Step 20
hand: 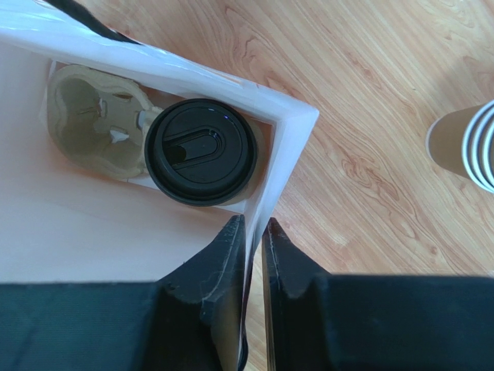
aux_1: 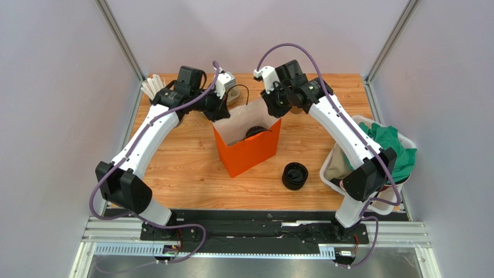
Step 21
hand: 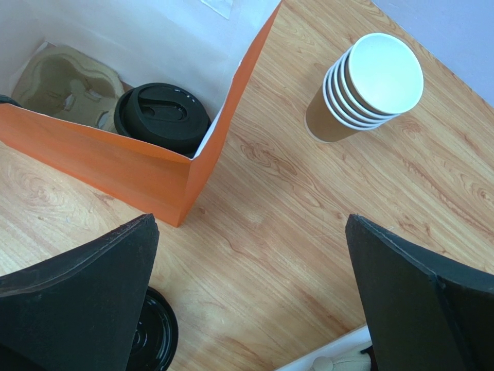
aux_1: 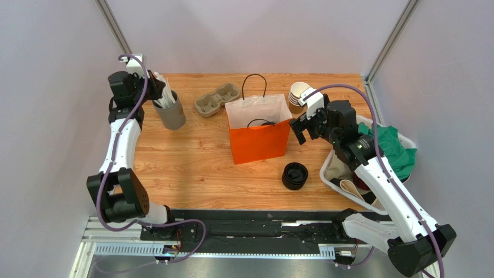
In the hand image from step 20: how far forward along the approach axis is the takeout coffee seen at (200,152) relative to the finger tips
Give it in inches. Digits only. 2.4
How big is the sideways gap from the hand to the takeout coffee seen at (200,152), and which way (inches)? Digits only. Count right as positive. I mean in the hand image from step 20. -1.3
